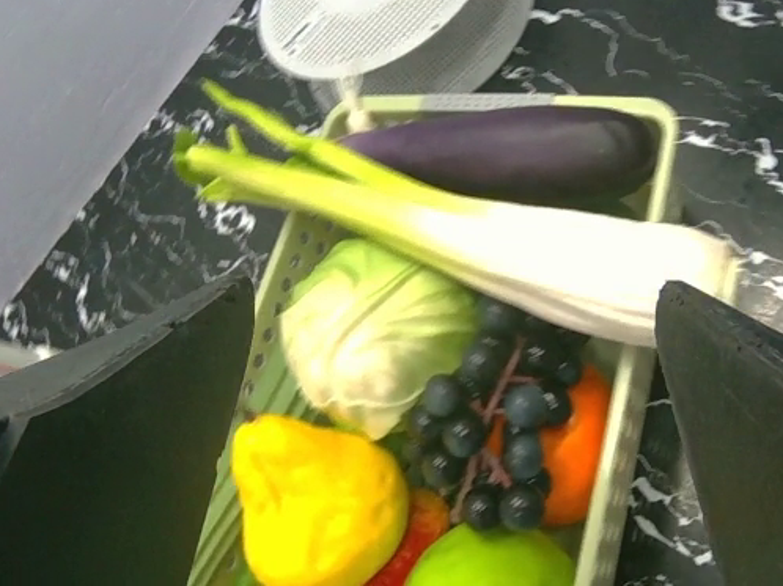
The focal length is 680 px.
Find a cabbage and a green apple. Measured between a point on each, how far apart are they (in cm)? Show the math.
Cabbage: pixel (379, 319), depth ≈ 29.3 cm
Green apple: pixel (472, 558), depth ≈ 27.5 cm
Offset across the image ≈ 10.3 cm
Depth offset = 29.3 − 27.5 = 1.8 cm
Total distance = √(offset across the image² + depth offset²) = √(10.3² + 1.8²) = 10.5 cm
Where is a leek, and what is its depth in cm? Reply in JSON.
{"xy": [579, 267], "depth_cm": 24.3}
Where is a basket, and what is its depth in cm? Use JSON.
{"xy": [624, 362], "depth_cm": 27.6}
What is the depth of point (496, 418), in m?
0.296
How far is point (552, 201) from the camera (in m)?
0.326
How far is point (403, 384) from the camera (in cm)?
29.1
